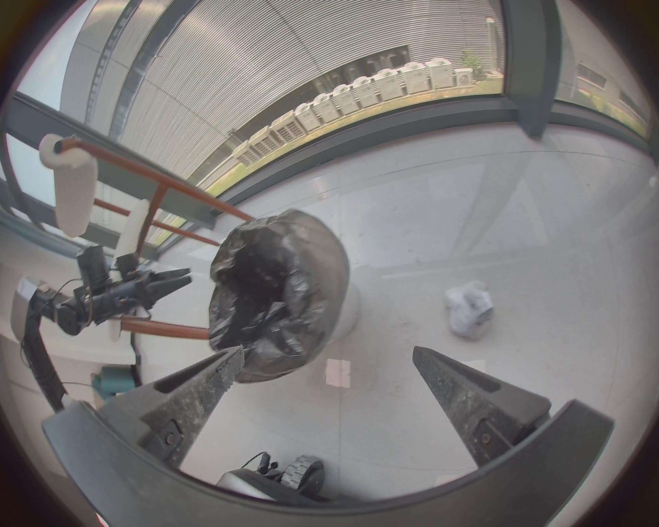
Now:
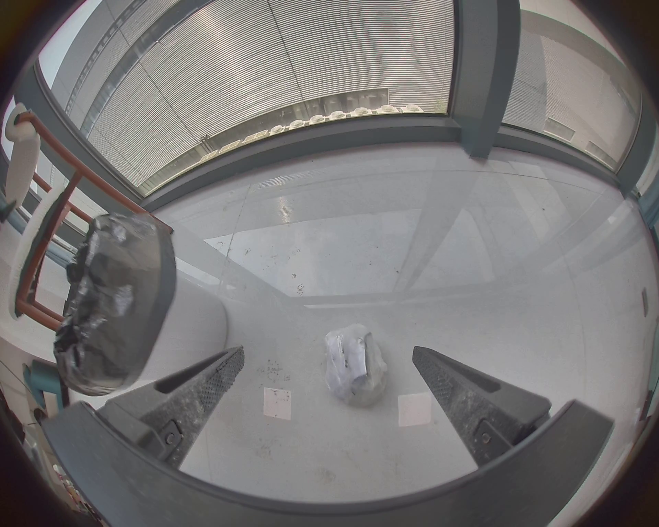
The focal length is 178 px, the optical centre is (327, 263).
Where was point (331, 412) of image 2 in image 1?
[450, 348]
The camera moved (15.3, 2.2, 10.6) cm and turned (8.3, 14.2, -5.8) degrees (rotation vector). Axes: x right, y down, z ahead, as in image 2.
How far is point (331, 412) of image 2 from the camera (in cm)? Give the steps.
In image 1: (450, 348)
Lens distortion: too large to triangulate
Depth ≈ 21.8 cm
